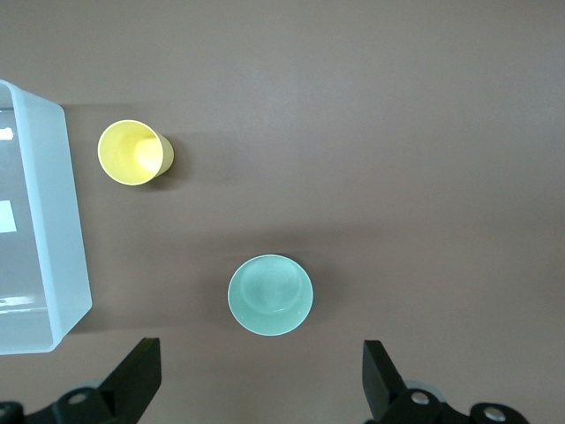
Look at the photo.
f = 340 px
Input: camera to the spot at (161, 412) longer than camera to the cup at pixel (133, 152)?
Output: yes
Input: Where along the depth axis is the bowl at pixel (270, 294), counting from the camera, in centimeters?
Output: about 52.1 centimeters
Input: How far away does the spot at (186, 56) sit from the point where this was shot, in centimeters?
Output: about 46.9 centimeters
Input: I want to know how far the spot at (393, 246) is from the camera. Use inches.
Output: about 20.6 inches
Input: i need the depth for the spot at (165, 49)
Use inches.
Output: about 18.3 inches
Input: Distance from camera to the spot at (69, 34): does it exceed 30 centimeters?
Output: yes
